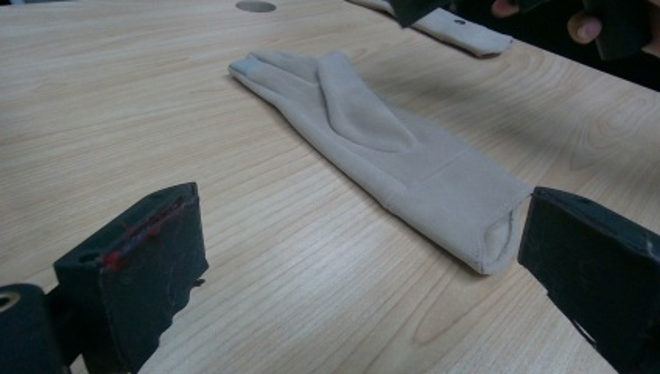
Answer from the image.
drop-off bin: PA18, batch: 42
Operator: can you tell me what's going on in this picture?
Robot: a light grey or beige glove lies on a wood-grain table between two dark gripper jaws, with a similar item and some fingers partly visible near the top right.
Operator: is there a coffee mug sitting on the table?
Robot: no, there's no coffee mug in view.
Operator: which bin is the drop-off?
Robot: PA18
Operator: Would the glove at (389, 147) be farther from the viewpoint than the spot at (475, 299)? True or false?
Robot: True.
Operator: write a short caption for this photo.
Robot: a pale glove resting on a wooden table between dark gripper jaws.
